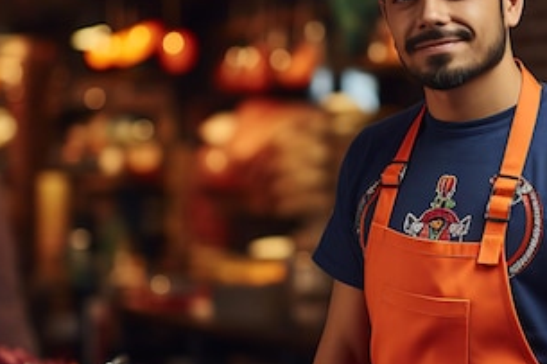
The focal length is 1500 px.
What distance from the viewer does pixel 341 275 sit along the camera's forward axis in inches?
128

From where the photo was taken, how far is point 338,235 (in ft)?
10.7

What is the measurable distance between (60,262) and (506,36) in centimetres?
1184

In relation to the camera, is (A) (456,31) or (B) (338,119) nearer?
(A) (456,31)

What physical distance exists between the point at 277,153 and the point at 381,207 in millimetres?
6457

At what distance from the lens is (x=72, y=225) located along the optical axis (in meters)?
14.4

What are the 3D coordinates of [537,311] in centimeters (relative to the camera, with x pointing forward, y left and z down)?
(285, -51, 25)

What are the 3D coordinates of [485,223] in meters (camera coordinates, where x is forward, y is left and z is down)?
(2.91, -0.41, 0.08)

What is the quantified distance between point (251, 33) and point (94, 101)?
455 cm

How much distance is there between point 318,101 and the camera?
9.69m

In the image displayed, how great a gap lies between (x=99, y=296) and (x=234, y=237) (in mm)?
1980

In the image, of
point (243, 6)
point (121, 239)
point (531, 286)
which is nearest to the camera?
point (531, 286)

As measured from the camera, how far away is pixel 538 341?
2859 mm

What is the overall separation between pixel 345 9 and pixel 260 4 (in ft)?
6.83

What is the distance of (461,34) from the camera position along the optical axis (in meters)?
2.87

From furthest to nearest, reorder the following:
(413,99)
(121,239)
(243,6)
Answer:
(121,239) > (243,6) > (413,99)

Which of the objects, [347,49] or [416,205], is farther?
[347,49]

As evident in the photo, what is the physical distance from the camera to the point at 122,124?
43.3 feet

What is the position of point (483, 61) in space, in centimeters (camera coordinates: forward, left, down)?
(290, -41, -23)

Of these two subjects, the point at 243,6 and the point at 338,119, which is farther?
the point at 243,6

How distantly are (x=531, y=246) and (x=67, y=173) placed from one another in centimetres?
1161

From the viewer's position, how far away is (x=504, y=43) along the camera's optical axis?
2958mm

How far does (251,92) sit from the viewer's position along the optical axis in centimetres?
1024
